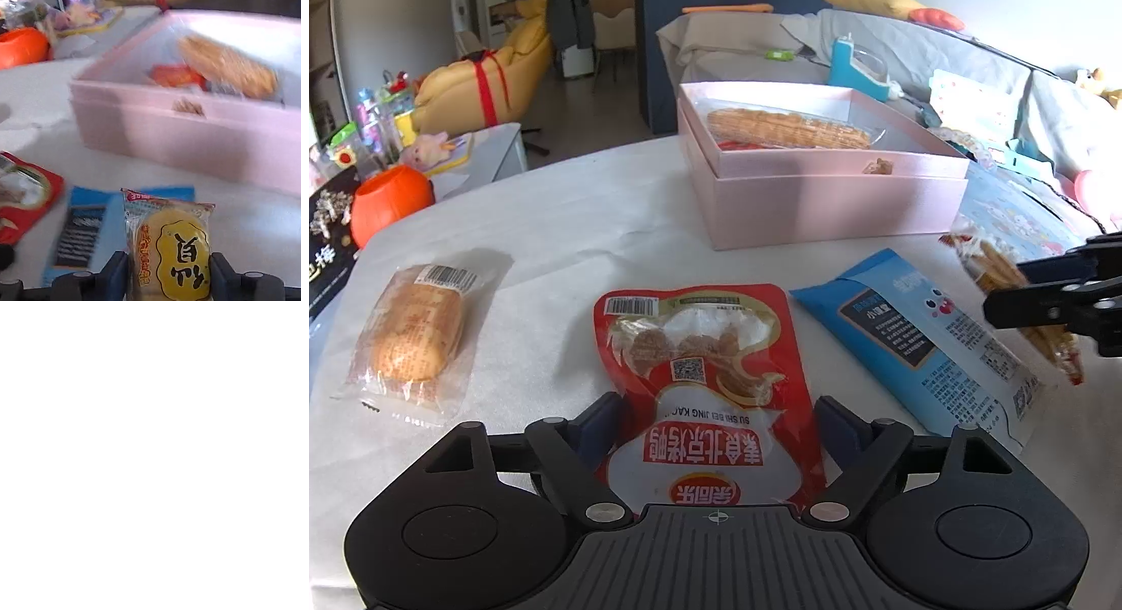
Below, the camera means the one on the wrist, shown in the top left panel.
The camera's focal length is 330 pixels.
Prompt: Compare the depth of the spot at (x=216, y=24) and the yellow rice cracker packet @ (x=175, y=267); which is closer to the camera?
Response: The yellow rice cracker packet @ (x=175, y=267)

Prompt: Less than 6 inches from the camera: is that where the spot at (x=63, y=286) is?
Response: Yes

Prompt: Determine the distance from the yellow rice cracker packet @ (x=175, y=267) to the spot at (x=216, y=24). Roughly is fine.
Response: 12 inches

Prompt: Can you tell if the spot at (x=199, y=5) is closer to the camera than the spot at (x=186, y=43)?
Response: No

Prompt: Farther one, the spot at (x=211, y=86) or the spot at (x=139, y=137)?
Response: The spot at (x=211, y=86)

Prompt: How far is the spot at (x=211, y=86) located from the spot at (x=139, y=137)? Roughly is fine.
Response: 4 inches

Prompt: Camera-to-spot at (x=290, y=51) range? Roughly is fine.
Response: 13 inches

